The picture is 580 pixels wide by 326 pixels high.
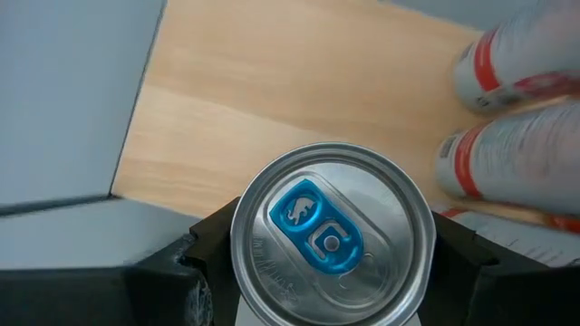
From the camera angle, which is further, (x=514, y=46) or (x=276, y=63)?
(x=276, y=63)

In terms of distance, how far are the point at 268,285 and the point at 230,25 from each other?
0.203 metres

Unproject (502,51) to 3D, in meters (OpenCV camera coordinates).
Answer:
(0.122, -0.067, 0.168)

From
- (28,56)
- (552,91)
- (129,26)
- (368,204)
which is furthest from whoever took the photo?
(129,26)

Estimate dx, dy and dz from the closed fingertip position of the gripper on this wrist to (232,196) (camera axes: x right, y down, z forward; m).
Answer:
(-0.053, 0.004, 0.103)

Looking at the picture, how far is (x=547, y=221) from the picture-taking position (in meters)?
0.134

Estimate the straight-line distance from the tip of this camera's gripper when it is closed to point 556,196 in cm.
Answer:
10.4

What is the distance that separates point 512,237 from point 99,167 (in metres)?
0.240

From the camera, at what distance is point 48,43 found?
0.134 metres

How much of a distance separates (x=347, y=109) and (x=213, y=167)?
4.20 inches

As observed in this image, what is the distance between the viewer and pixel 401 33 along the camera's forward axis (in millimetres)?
218

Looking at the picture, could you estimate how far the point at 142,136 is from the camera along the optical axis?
21.5cm

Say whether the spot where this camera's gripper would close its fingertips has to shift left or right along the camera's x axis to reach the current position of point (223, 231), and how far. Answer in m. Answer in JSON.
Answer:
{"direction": "left", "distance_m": 0.029}

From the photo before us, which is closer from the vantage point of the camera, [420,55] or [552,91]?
[552,91]

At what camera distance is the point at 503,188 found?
15.5 cm

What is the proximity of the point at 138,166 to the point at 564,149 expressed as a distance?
0.797 feet

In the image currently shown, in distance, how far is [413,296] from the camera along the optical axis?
69mm

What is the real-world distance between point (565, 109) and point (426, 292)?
11.4cm

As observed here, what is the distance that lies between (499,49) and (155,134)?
231 mm

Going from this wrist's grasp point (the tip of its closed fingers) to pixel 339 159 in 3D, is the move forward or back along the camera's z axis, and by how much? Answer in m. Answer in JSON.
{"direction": "back", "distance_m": 0.026}

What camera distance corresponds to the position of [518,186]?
143 millimetres

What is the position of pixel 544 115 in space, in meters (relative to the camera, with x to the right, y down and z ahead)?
(0.121, -0.024, 0.139)

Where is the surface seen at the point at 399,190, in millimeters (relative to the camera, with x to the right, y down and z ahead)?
(29, 7, 78)

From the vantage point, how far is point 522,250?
117 mm

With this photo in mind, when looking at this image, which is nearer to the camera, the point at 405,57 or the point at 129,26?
the point at 129,26

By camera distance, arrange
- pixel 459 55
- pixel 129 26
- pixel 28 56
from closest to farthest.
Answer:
pixel 28 56, pixel 129 26, pixel 459 55

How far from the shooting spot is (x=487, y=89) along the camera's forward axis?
18.6cm
